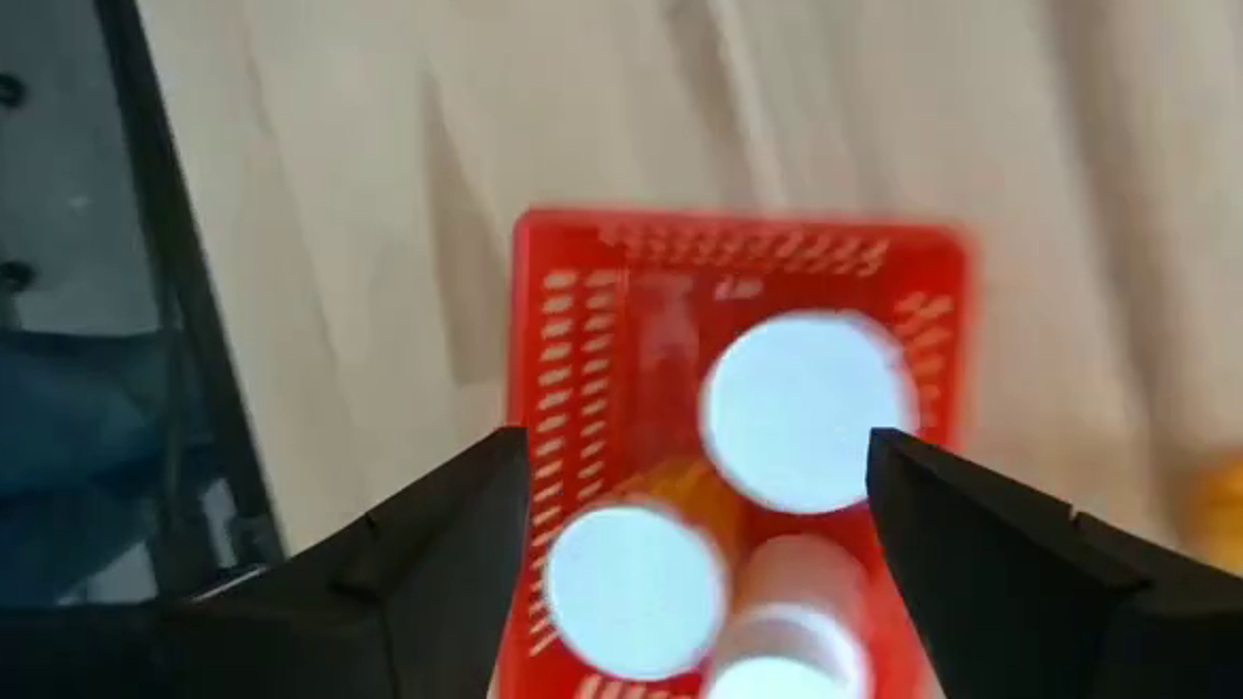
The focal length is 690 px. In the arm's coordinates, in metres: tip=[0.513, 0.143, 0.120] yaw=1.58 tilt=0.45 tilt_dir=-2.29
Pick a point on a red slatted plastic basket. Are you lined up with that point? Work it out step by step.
Red slatted plastic basket: at (901, 283)
Spot straight below the gripper: (763, 406)
Error right in the image ≈ 0.029 m
Error up in the image ≈ 0.028 m
Image right, in the arm's axes = (cos(yaw), sin(yaw)) = (cos(1.58), sin(1.58)) = (-0.009, 1.000)
Image up, in the arm's axes = (-sin(yaw), cos(yaw)) = (-1.000, -0.009)
Move = error right × image right + error up × image up = 0.029 × (-0.009, 1.000) + 0.028 × (-1.000, -0.009) = (-0.028, 0.029) m
Goal = tip + move = (0.513, 0.143) + (-0.028, 0.029) = (0.485, 0.172) m
Length of the move = √((-0.028)² + 0.029²) = 0.040 m
Lined up (within 0.02 m)? 0.040 ≥ 0.02, so no
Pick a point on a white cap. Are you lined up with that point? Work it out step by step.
White cap: at (808, 379)
Spot straight below the gripper: (763, 406)
Error right in the image ≈ 0.010 m
Error up in the image ≈ 0.006 m
Image right, in the arm's axes = (cos(yaw), sin(yaw)) = (cos(1.58), sin(1.58)) = (-0.009, 1.000)
Image up, in the arm's axes = (-sin(yaw), cos(yaw)) = (-1.000, -0.009)
Move = error right × image right + error up × image up = 0.010 × (-0.009, 1.000) + 0.006 × (-1.000, -0.009) = (-0.006, 0.010) m
Goal = tip + move = (0.513, 0.143) + (-0.006, 0.010) = (0.507, 0.153) m
Length of the move = √((-0.006)² + 0.010²) = 0.012 m
Lined up (within 0.02 m)? 0.012 < 0.02, so yes
